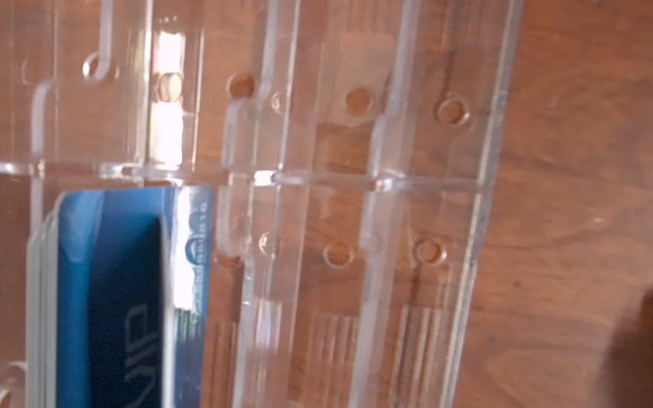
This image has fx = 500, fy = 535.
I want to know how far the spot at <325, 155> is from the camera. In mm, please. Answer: It's about 168 millimetres away.
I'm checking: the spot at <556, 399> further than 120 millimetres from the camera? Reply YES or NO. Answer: YES
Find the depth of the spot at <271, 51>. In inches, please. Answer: That's 6.6 inches.
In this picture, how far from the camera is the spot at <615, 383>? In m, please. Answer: Approximately 0.168 metres.
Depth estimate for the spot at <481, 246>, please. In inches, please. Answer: I'd say 6.6 inches.
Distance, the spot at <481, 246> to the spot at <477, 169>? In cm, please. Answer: Best guess: 2.1 centimetres.
